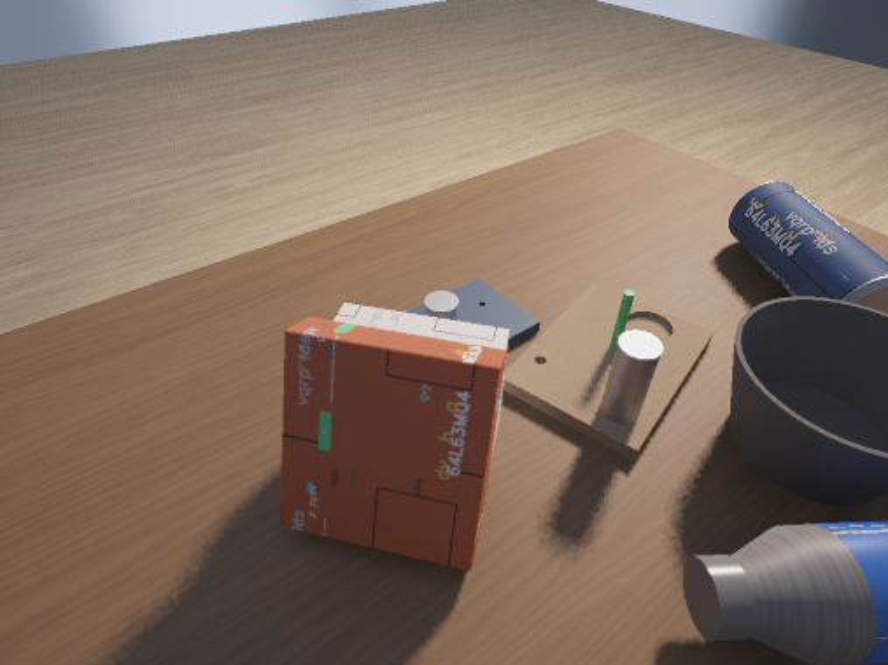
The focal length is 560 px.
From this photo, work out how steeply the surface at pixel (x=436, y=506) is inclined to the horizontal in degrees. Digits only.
65

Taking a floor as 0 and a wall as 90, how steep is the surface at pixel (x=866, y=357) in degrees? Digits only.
74

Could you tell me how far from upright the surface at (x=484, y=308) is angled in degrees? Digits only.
89

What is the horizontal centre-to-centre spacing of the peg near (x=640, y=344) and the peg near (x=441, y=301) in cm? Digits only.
12

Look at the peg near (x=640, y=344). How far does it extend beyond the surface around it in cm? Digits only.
5

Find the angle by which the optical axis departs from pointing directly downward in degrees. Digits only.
49

